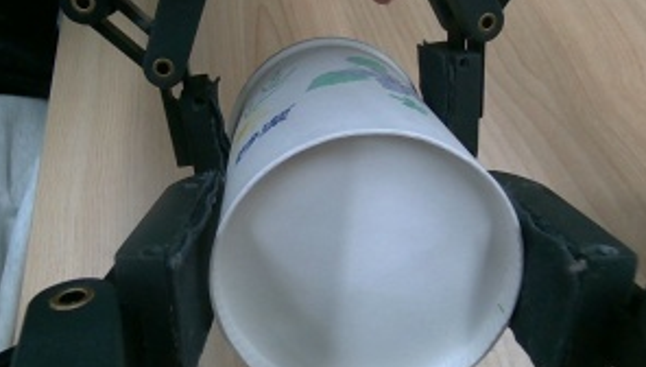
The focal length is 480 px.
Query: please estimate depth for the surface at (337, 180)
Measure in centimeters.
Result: 7 centimeters or so.
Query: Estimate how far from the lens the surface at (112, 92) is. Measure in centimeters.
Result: 26 centimeters from the camera.
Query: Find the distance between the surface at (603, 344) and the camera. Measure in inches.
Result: 3 inches from the camera.
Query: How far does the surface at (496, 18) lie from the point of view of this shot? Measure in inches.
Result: Depth: 5 inches.
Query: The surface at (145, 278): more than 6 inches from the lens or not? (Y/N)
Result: N.
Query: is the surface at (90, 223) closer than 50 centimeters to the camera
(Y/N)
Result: Y.
